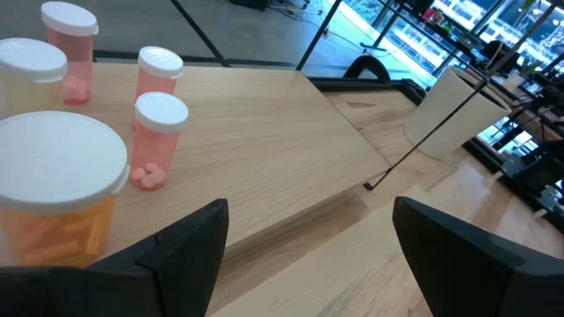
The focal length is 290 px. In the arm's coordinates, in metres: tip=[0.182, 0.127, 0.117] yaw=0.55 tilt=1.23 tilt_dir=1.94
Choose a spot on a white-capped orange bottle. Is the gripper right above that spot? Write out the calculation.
White-capped orange bottle: pixel (63, 158)
Going straight down, the gripper lands at: (232, 297)
Gap right in the image: about -0.087 m
Gap up in the image: about 0.003 m
Image right, in the arm's axes = (cos(yaw), sin(yaw)) = (cos(0.55), sin(0.55)) = (0.853, 0.523)
Image up, in the arm's axes = (-sin(yaw), cos(yaw)) = (-0.523, 0.853)
Move = gap right * image right + gap up * image up = -0.087 * (0.853, 0.523) + 0.003 * (-0.523, 0.853) = (-0.076, -0.043) m
Target = tip + move = (0.182, 0.127) + (-0.076, -0.043) = (0.106, 0.084) m
Distance to move = sqrt((-0.076)^2 + (-0.043)^2) = 0.087 m
Lined up (within 0.02 m)? 0.087 >= 0.02, so no
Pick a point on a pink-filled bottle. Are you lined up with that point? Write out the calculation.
Pink-filled bottle: pixel (161, 110)
Going straight down, the gripper lands at: (232, 297)
Gap right in the image: about -0.070 m
Gap up in the image: about 0.059 m
Image right, in the arm's axes = (cos(yaw), sin(yaw)) = (cos(0.55), sin(0.55)) = (0.853, 0.523)
Image up, in the arm's axes = (-sin(yaw), cos(yaw)) = (-0.523, 0.853)
Move = gap right * image right + gap up * image up = -0.070 * (0.853, 0.523) + 0.059 * (-0.523, 0.853) = (-0.091, 0.014) m
Target = tip + move = (0.182, 0.127) + (-0.091, 0.014) = (0.091, 0.141) m
Distance to move = sqrt((-0.091)^2 + 0.014^2) = 0.092 m
Lined up (within 0.02 m)? 0.092 >= 0.02, so no
